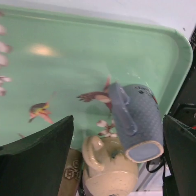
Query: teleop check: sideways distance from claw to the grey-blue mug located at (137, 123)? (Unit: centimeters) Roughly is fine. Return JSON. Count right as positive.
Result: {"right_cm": 2}
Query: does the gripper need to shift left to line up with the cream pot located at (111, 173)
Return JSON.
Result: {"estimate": true}
